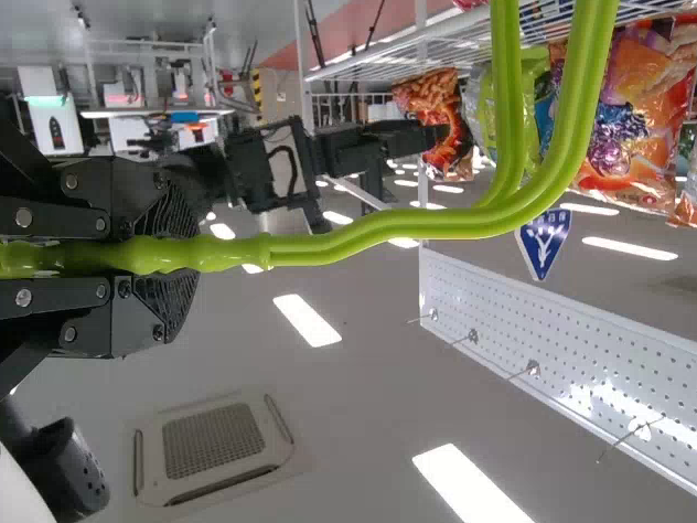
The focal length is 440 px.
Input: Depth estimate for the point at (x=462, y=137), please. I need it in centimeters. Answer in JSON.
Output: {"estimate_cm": 75.1}
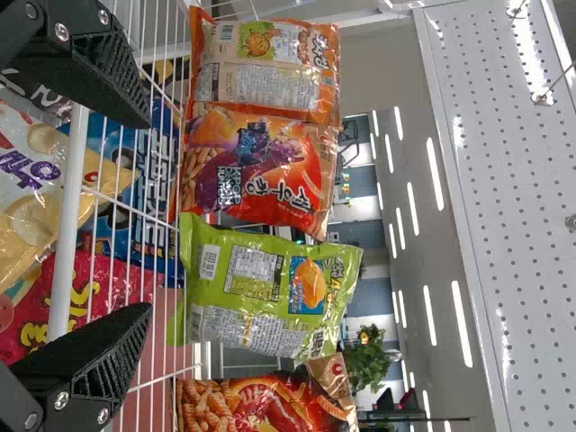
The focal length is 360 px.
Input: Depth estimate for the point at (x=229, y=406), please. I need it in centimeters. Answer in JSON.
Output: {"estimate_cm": 38.1}
